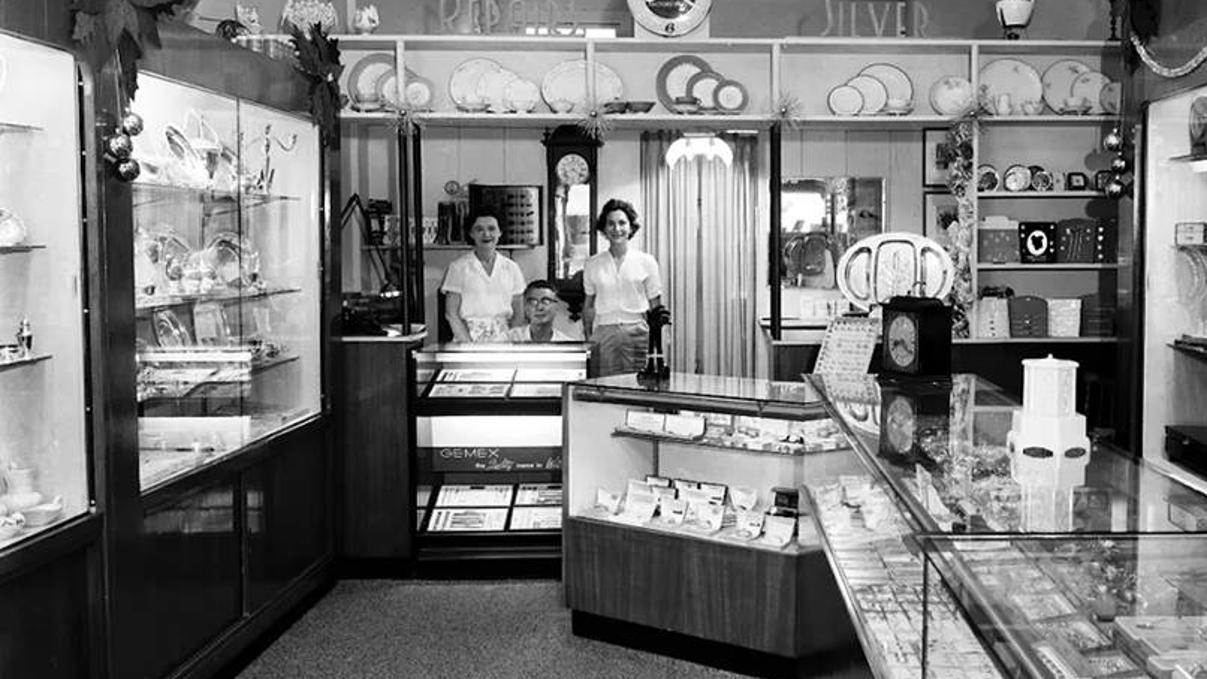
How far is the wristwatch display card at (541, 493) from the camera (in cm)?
578.5
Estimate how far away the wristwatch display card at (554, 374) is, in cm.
574.2
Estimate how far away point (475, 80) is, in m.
6.05
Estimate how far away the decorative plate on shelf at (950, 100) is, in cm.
621.5
